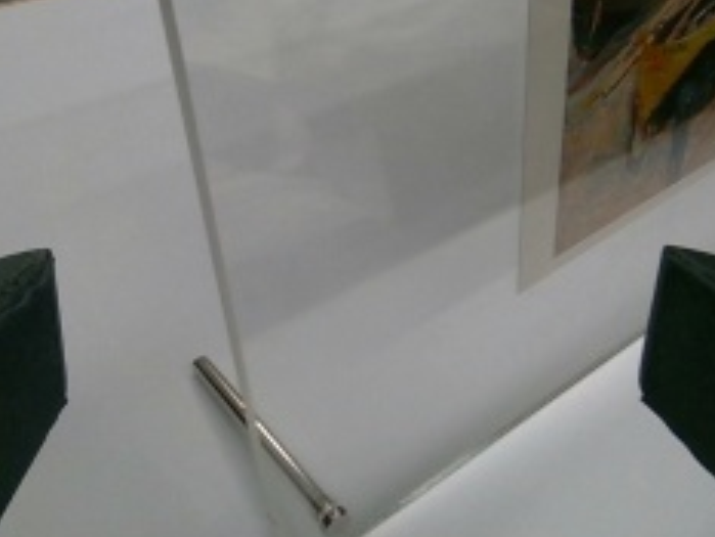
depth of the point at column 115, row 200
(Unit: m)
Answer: 0.259
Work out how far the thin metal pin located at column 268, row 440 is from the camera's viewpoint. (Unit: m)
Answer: 0.189
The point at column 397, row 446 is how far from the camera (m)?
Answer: 0.192
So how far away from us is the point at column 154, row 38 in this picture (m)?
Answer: 0.363
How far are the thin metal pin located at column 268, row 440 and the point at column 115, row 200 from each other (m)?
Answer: 0.126
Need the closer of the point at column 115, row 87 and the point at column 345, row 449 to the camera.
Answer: point at column 345, row 449
